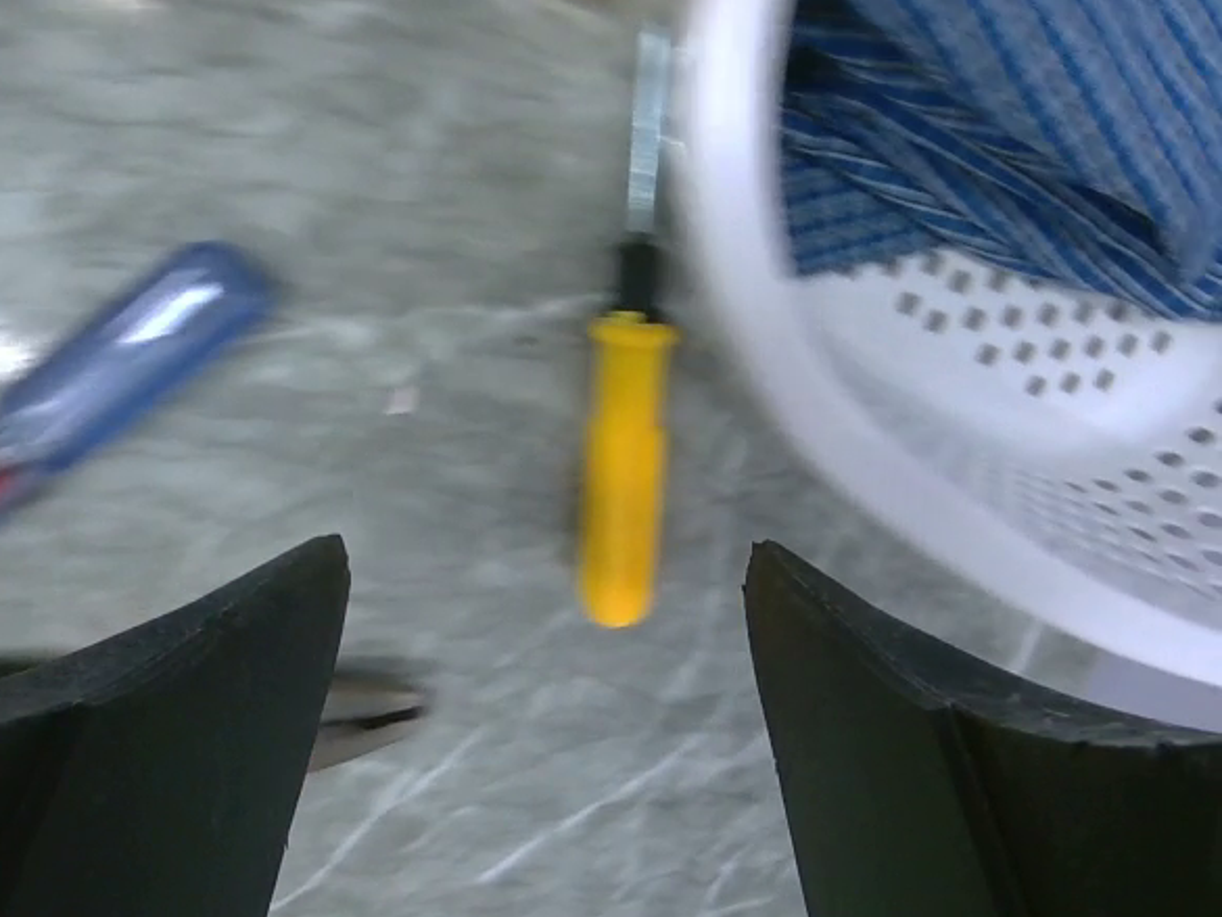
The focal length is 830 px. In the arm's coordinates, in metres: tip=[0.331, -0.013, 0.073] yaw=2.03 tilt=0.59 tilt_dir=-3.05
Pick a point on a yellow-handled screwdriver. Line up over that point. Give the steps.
Yellow-handled screwdriver: pixel (617, 471)
Where the gripper would land: (493, 448)
Offset right in the picture: about 0.029 m
Offset up in the picture: about -0.003 m
Picture right, in the arm's axes = (cos(yaw), sin(yaw)) = (cos(2.03), sin(2.03)) = (-0.443, 0.896)
Picture up, in the arm's axes = (-sin(yaw), cos(yaw)) = (-0.896, -0.443)
Move = offset right * picture right + offset up * picture up = 0.029 * (-0.443, 0.896) + (-0.003) * (-0.896, -0.443) = (-0.010, 0.027) m
Goal = tip + move = (0.331, -0.013) + (-0.010, 0.027) = (0.321, 0.014) m
Length of the move = sqrt((-0.010)^2 + 0.027^2) = 0.029 m
Lined up to begin with (within 0.02 m)? 0.029 >= 0.02, so no
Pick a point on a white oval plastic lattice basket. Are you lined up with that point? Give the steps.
White oval plastic lattice basket: pixel (828, 452)
Where the gripper would land: (493, 448)
Offset right in the picture: about 0.052 m
Offset up in the picture: about 0.019 m
Picture right, in the arm's axes = (cos(yaw), sin(yaw)) = (cos(2.03), sin(2.03)) = (-0.443, 0.896)
Picture up, in the arm's axes = (-sin(yaw), cos(yaw)) = (-0.896, -0.443)
Move = offset right * picture right + offset up * picture up = 0.052 * (-0.443, 0.896) + 0.019 * (-0.896, -0.443) = (-0.040, 0.038) m
Goal = tip + move = (0.331, -0.013) + (-0.040, 0.038) = (0.291, 0.025) m
Length of the move = sqrt((-0.040)^2 + 0.038^2) = 0.055 m
Lined up (within 0.02 m)? 0.055 >= 0.02, so no
